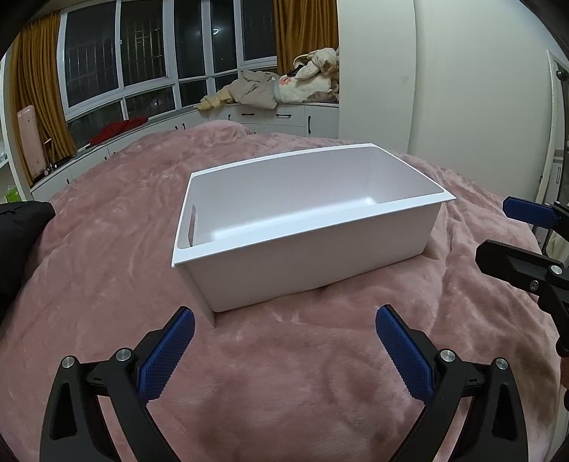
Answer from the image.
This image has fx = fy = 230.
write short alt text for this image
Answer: Robot gripper in front of an empty white bin on a pink-covered bed.
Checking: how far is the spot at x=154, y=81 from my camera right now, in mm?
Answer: 1775 millimetres
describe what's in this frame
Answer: An open white bin sits on a pink bedspread in a bedroom, with black and blue gripper fingers in the foreground and curtained windows behind.
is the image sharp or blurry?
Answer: Mostly sharp
